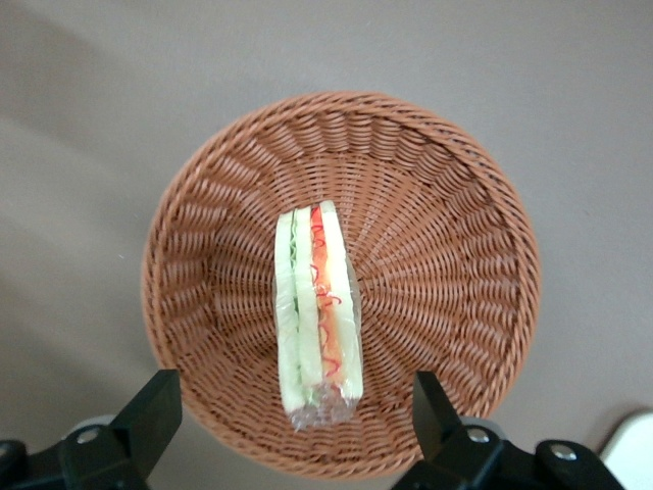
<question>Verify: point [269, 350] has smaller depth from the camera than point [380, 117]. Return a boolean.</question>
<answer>false</answer>
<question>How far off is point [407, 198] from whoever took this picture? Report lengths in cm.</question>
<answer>32.1</answer>
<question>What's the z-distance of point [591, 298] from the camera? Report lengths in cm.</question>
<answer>34.5</answer>
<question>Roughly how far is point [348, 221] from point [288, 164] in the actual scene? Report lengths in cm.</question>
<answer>6.7</answer>
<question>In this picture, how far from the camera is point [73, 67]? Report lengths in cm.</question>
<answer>32.3</answer>
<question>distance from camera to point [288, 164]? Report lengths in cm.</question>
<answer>32.1</answer>
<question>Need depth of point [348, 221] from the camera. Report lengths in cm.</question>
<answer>32.3</answer>
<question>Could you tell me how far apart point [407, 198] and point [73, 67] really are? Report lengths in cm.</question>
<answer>29.4</answer>
